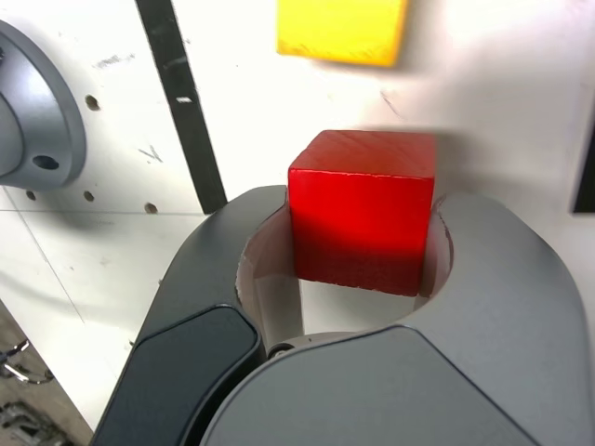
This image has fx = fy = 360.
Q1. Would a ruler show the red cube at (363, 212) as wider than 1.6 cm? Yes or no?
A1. Yes.

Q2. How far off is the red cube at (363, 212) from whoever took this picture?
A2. 103 mm.

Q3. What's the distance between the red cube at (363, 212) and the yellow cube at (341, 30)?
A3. 59 mm.

